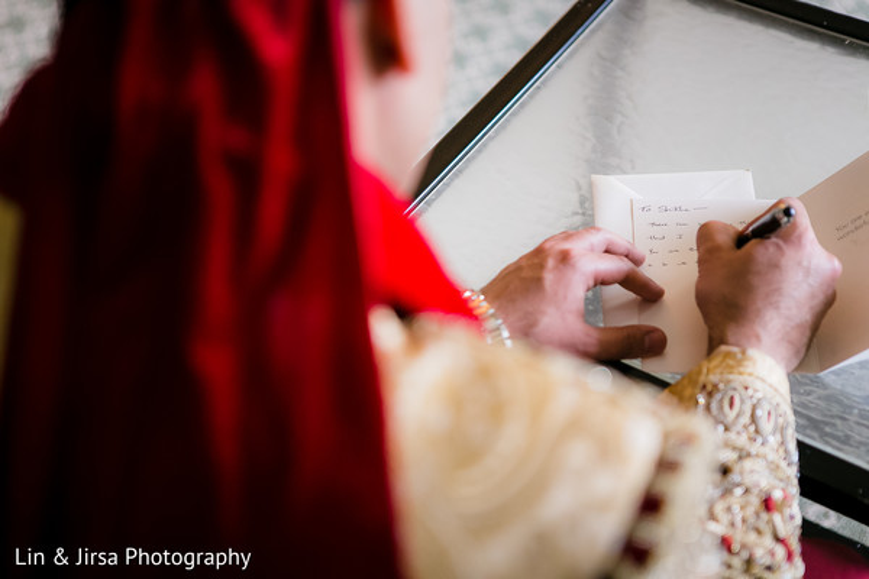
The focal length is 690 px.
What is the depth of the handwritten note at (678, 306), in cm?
63.7
